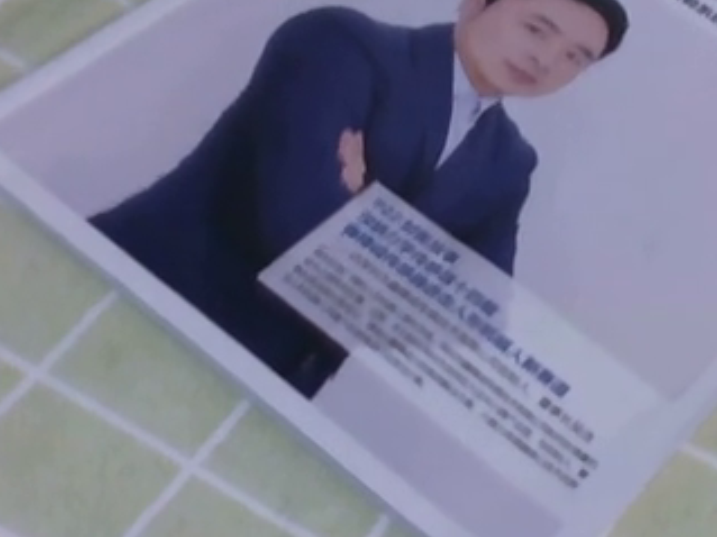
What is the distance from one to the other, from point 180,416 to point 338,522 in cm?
5.1

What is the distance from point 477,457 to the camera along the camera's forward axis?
1.145ft

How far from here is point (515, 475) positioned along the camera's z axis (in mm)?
347

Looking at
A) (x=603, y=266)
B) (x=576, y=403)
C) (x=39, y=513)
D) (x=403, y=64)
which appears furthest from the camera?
(x=403, y=64)

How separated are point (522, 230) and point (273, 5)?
0.376 ft

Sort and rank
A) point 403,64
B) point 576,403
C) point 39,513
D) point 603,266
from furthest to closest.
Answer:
point 403,64 > point 603,266 > point 576,403 > point 39,513

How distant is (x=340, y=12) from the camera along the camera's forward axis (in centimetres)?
44.7

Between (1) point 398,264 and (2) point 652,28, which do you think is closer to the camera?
(1) point 398,264

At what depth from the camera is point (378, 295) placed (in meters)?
0.379

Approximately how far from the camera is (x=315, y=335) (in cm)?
36.8

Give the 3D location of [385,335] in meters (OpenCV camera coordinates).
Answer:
(0.007, 0.018, 0.370)

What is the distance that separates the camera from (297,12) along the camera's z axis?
0.445m

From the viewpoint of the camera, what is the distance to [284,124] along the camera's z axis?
41.5 cm

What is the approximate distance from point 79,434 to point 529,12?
211 millimetres

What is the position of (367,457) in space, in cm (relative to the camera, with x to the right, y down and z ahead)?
(0.2, 4.9, 34.7)

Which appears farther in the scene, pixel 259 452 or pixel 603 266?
pixel 603 266

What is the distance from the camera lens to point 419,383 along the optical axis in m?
0.362

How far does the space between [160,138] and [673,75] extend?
0.549 ft

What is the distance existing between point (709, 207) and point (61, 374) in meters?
0.197

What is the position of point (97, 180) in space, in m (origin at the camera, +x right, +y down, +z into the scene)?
(-0.074, -0.025, 0.396)

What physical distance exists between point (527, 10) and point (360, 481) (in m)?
0.190

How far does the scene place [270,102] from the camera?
41.9 cm

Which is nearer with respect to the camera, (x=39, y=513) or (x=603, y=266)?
(x=39, y=513)
